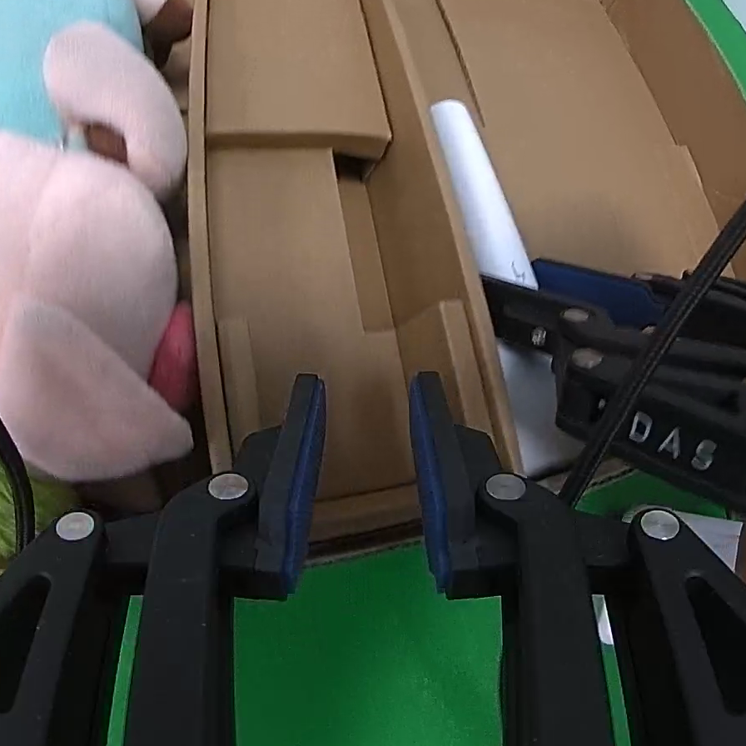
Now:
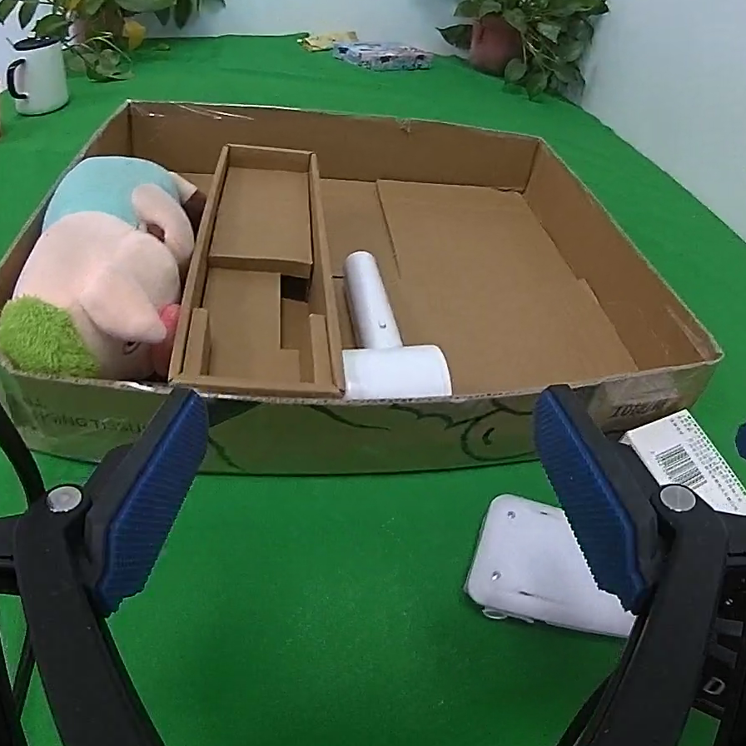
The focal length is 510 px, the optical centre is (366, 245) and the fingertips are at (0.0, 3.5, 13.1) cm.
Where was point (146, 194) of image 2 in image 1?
[75, 54]
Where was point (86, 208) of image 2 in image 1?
out of view
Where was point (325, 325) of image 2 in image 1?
[467, 315]
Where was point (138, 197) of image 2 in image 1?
[58, 69]
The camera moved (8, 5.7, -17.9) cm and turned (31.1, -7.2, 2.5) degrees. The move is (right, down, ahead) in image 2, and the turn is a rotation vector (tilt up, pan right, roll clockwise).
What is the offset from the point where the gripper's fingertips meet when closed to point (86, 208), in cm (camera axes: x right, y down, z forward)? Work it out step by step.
Match in image 1: out of view, so can't triangulate
Depth by eye: about 29.8 cm
Right of the camera: about -18.4 cm
Down from the camera: about -2.4 cm
From the fingertips = (right, down, depth) - fingertips = (-18.4, -2.4, 29.8) - (0.0, 3.5, 13.1) = (-18.4, -5.9, 16.7) cm
Would the fingertips close on that exact spot? no
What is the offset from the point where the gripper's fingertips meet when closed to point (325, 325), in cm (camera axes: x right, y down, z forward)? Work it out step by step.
Match in image 1: (467, 315)
Lens distortion: small
Corrected for the turn = (467, 315) rotated by (-31.1, 7.2, -2.5) degrees = (587, 660)
Disparity in y = 660 - 325 = 335 px
Pixels from centre = 660 - 245 = 415 px
Depth = (focal length * move down - pixels from centre * move ahead) / disparity = (510 * 5.7 - 415 * (-17.9)) / 335 = (2907 - (-7428.5)) / 335 = 10335.5 / 335 = 30.9 cm
Right of the camera = (x - centre x) * depth / focal length = (325 - 366) * 30.9 / 510 = -2.5 cm
Down from the camera = (y - centre y) * depth / focal length = (325 - 245) * 30.9 / 510 = 4.8 cm
From the fingertips = (right, down, depth) - fingertips = (-2.5, 4.8, 30.9) - (0.0, 3.5, 13.1) = (-2.5, 1.3, 17.8) cm
Would the fingertips close on that exact spot? no
